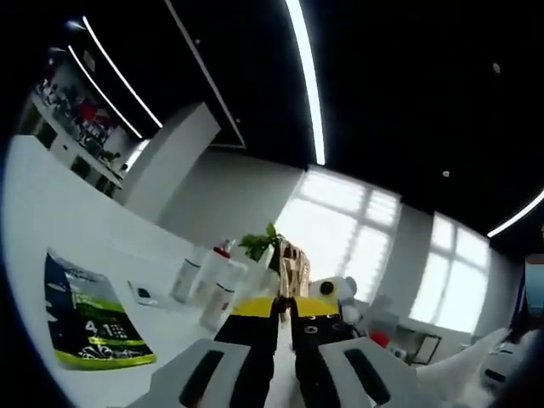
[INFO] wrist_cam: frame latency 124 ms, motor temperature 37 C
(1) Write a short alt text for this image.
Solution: A wide-angle view from a gripper over a white surface in a bright room with a black ceiling and strip lights.
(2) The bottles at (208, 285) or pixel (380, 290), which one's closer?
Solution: Pretty sure it's the bottles at (208, 285).
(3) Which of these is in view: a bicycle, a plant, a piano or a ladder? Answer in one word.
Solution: Plant
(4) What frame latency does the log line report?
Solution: 124 ms
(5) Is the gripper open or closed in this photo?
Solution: The gripper looks closed or nearly closed, with its jaws close together.
